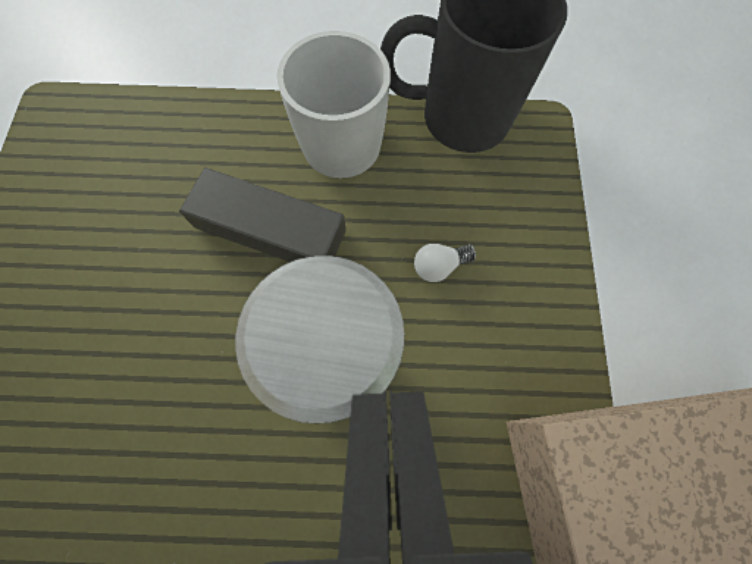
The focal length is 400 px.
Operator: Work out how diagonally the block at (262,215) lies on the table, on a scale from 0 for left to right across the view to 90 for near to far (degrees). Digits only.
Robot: 20
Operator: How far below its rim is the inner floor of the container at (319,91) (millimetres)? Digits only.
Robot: 61
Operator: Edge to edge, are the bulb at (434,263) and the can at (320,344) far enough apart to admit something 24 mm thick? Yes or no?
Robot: Yes
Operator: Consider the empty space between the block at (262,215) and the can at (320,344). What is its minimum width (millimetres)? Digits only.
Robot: 39
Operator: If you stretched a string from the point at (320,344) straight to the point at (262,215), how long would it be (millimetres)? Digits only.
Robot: 156
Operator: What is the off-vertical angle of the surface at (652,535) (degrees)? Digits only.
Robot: 90
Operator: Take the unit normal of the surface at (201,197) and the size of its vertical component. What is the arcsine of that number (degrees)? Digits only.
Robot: 90
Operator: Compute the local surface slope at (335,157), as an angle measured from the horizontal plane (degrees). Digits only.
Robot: 85
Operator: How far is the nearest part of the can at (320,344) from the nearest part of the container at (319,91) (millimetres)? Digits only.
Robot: 109
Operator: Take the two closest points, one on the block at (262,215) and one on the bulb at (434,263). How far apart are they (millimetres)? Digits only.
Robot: 52
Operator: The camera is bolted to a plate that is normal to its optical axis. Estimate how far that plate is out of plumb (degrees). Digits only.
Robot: 72
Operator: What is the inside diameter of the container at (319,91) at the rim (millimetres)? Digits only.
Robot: 61
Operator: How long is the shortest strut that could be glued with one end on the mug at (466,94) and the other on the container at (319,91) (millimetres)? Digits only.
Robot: 6
